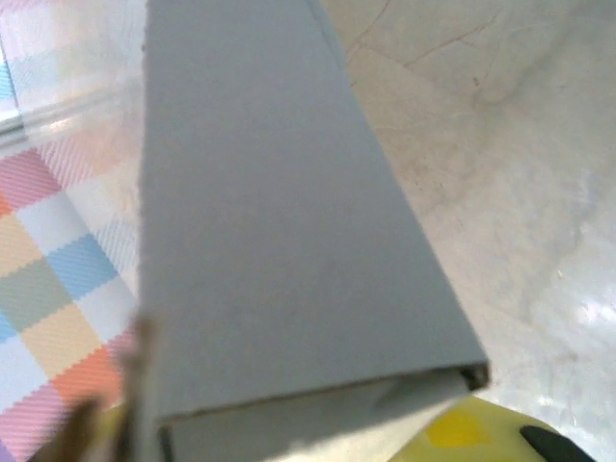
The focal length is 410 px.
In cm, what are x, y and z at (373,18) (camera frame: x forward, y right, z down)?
(11.6, 1.8, -6.0)

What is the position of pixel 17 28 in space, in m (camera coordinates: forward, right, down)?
(0.376, -0.276, -0.191)

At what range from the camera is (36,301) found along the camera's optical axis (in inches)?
24.79

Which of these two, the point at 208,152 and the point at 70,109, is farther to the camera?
the point at 70,109

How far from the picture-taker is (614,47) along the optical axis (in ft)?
0.271

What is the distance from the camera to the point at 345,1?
4.69 inches

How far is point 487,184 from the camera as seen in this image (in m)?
0.116

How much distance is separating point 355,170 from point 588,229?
0.067 m

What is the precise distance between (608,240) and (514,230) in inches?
0.87

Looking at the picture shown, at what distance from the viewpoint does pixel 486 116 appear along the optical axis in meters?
0.107

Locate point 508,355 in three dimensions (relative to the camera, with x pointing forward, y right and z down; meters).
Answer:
(0.143, 0.070, 0.043)

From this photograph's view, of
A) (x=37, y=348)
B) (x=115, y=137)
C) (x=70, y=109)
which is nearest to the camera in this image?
(x=115, y=137)

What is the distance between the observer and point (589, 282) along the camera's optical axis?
0.110 meters

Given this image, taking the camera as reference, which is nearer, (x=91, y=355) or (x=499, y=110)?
(x=499, y=110)

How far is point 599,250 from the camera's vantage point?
0.104 metres

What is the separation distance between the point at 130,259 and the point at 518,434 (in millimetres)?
532

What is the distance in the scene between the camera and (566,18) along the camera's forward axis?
0.280ft

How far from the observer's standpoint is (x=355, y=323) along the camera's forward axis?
60mm

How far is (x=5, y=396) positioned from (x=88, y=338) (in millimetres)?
131

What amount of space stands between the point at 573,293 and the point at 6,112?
77.1 centimetres

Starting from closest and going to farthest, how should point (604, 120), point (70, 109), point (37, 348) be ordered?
point (604, 120)
point (70, 109)
point (37, 348)

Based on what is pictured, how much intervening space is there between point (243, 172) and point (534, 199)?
3.14 inches
